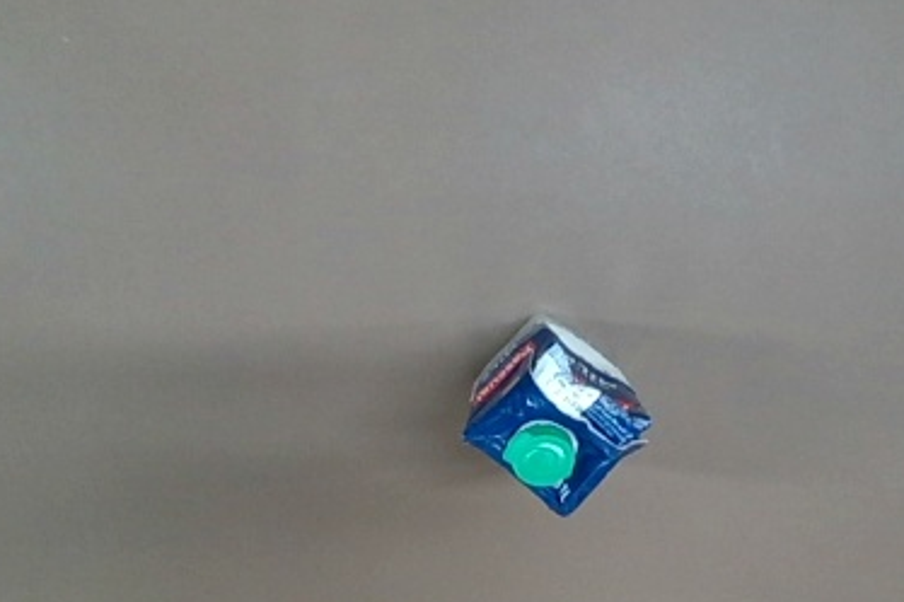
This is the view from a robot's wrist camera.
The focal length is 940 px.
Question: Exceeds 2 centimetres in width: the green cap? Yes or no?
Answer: Yes

